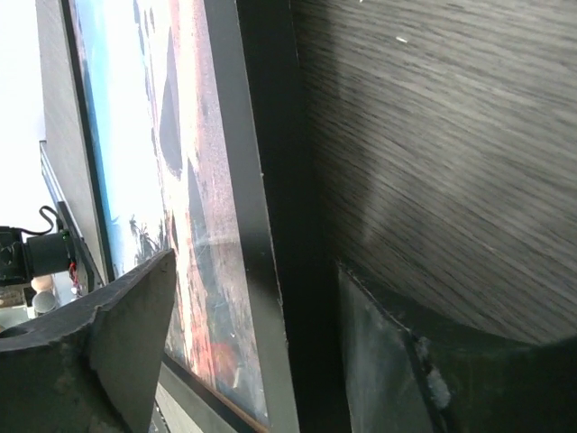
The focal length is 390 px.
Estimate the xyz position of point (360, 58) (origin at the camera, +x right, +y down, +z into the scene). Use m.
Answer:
(0.024, -0.053, 0.132)

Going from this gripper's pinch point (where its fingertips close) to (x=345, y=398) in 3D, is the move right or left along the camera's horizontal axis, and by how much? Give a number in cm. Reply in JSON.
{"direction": "right", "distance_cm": 3.5}

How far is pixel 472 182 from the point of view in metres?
0.110

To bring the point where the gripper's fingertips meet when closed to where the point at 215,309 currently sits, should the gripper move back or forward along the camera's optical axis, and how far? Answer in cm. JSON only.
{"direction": "forward", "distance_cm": 4.6}

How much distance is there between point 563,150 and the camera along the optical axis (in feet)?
0.307

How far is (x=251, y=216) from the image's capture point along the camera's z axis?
0.138m

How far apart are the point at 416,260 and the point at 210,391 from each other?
15.1 cm

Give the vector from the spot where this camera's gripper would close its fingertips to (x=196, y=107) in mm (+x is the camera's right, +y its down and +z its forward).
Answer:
(-28, -69, 33)

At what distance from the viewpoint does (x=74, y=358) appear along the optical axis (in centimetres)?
6.8

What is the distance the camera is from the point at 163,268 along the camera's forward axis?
0.438ft

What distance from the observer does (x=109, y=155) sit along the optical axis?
34.6 cm

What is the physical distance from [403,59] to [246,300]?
0.353 ft

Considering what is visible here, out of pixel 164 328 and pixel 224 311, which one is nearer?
pixel 164 328

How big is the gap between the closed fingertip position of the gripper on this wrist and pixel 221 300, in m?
0.050

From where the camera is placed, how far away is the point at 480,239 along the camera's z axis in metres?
0.111

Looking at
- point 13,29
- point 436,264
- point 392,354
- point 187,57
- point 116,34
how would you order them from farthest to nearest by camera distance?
point 13,29 > point 116,34 > point 187,57 > point 436,264 > point 392,354

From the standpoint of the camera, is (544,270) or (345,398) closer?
(544,270)

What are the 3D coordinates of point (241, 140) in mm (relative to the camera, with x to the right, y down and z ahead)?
(-17, -26, 135)

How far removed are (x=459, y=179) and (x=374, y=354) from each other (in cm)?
5.4

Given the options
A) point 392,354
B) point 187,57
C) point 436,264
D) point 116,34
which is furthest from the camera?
point 116,34

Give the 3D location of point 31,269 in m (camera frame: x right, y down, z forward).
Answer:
(-0.378, 0.077, 0.540)

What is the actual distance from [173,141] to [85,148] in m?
0.240

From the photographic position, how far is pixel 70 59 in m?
0.405

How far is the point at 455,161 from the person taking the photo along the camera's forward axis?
0.113m

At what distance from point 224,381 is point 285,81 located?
150 millimetres

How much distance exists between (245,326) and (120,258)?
0.828 ft

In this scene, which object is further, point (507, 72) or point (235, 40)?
point (235, 40)
